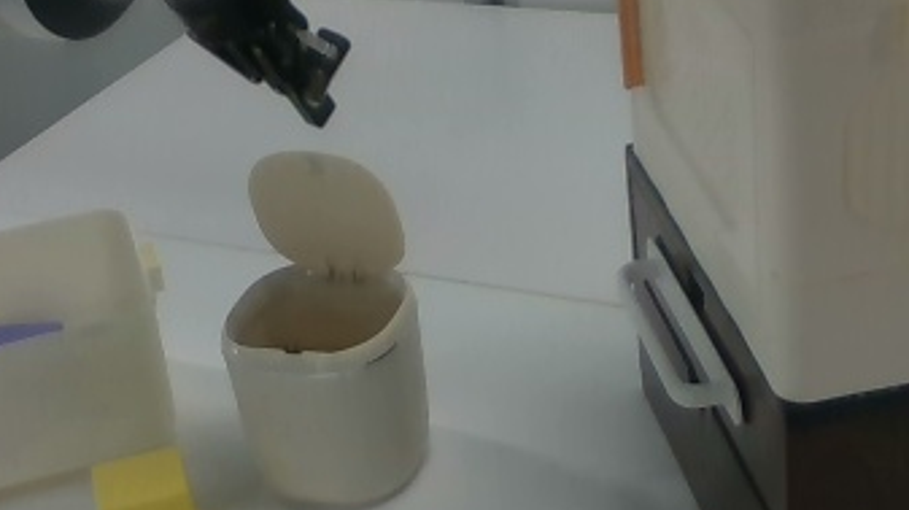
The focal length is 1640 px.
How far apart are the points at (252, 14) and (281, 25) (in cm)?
2.5
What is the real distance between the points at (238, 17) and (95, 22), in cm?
14.7
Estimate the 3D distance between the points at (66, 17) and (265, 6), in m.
0.179
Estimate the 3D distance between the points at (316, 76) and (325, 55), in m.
0.021
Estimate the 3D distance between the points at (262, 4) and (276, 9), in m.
0.012
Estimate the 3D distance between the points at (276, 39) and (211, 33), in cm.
4.4
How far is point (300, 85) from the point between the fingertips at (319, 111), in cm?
5.2
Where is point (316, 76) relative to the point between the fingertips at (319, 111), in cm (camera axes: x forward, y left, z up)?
-8.8, -0.5, 0.8
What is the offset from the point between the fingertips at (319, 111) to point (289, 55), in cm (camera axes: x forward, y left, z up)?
-9.1, 1.2, 2.2
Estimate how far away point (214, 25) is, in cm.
100.2
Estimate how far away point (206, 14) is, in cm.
99.3
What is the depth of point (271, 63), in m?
1.055
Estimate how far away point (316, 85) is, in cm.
106.2
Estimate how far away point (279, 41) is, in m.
1.033
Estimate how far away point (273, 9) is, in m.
1.009
